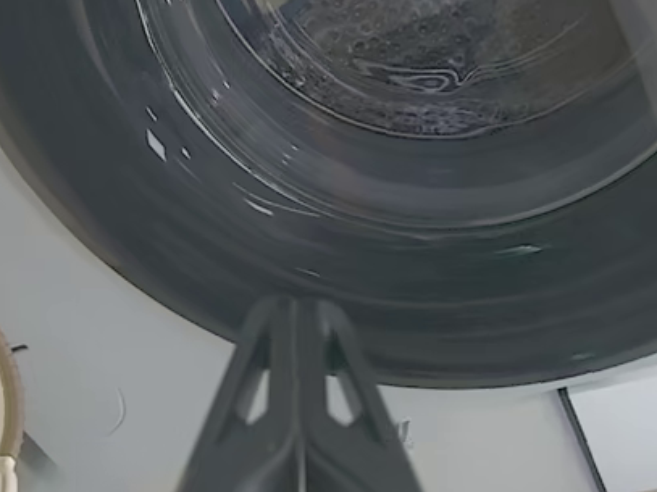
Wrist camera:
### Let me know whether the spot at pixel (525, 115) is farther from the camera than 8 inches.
yes

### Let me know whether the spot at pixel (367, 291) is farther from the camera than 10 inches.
yes

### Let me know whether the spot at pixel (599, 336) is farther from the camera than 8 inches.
yes

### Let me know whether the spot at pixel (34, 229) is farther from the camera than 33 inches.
no

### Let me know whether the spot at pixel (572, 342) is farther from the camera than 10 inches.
yes

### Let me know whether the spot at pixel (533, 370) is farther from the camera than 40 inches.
no

